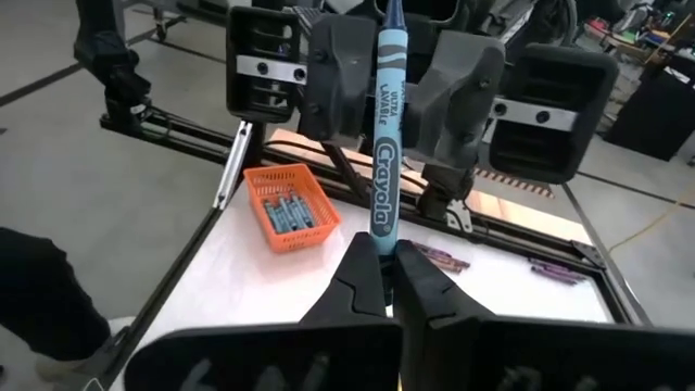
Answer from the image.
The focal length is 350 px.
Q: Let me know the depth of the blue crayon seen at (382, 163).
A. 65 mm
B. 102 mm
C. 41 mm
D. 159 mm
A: B
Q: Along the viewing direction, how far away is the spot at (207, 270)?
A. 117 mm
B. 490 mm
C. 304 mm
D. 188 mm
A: B
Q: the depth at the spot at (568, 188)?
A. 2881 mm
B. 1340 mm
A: A
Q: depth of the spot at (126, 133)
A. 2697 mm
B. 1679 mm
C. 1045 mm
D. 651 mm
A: D
